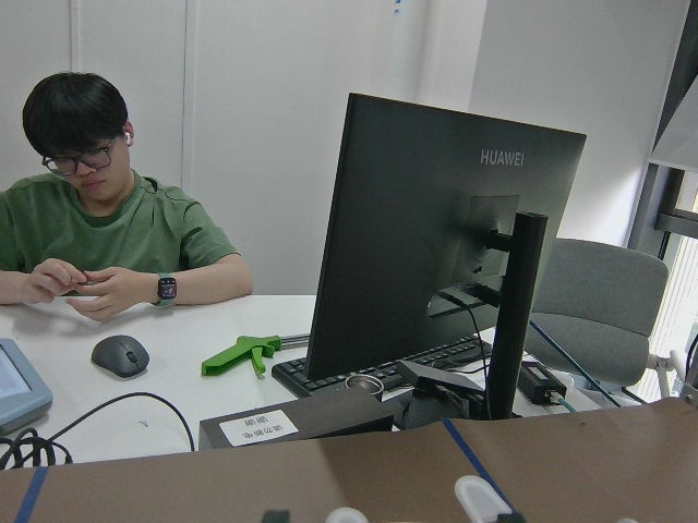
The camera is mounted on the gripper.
1. What's the depth to the surface at [100, 98]?
1) 0.97 m
2) 1.87 m
1
2. Which one is deeper in the image, the surface at [596, 118] or the surface at [169, 393]?
1) the surface at [169, 393]
2) the surface at [596, 118]
2
3. Give the depth of the surface at [290, 168] relative to the camera.
1) 6.80 m
2) 4.01 m
3) 2.36 m
3
